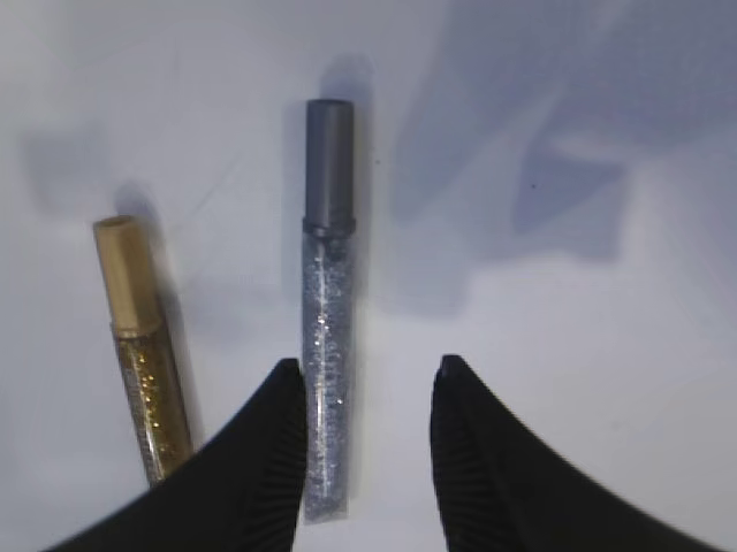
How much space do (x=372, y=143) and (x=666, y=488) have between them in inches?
5.27

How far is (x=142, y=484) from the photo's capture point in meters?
0.20

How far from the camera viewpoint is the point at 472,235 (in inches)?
5.91

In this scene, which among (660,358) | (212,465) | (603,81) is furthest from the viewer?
(660,358)

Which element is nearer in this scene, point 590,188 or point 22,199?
point 590,188

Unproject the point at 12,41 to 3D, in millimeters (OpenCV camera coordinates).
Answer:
(-95, -57, 151)

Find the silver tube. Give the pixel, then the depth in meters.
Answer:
[325, 334], 0.158 meters

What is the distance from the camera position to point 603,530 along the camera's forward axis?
0.06 m

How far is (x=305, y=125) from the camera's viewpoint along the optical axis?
0.15 m

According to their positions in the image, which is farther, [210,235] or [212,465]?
[210,235]

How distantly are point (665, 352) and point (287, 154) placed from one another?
11.5 centimetres

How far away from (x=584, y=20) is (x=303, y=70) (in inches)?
2.62

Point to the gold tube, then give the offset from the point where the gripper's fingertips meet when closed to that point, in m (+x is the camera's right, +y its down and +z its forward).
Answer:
[142,358], offset (-0.065, 0.005, 0.044)

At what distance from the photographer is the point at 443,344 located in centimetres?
16.4

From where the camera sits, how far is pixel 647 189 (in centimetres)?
13.9

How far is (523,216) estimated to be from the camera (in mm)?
146

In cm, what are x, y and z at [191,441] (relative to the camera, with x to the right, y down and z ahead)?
(-6.0, 6.2, 19.0)

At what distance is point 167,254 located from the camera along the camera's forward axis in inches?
6.56

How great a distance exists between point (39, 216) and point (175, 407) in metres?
0.07
